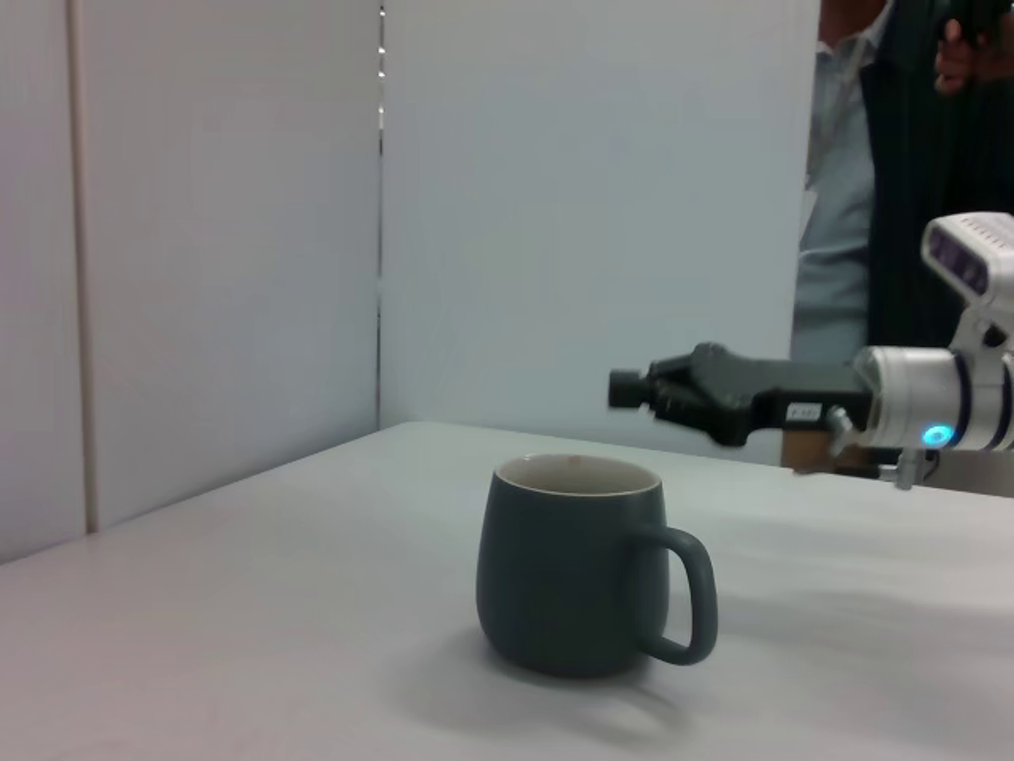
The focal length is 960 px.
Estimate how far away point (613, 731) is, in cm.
39.8
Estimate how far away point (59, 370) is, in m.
0.582
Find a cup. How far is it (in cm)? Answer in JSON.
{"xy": [579, 563], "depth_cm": 43.2}
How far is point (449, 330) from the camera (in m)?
0.967
